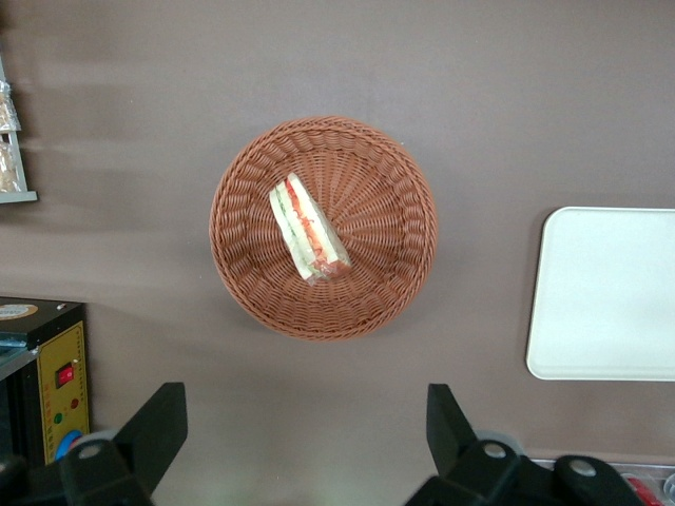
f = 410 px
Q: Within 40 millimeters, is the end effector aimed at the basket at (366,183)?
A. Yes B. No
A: B
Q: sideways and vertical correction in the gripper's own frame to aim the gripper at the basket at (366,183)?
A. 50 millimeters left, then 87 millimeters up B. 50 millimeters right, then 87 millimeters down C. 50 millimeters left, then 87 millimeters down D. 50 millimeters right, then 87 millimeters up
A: D
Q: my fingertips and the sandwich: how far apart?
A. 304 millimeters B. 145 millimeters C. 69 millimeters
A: A
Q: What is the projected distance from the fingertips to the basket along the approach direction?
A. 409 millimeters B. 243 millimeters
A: A
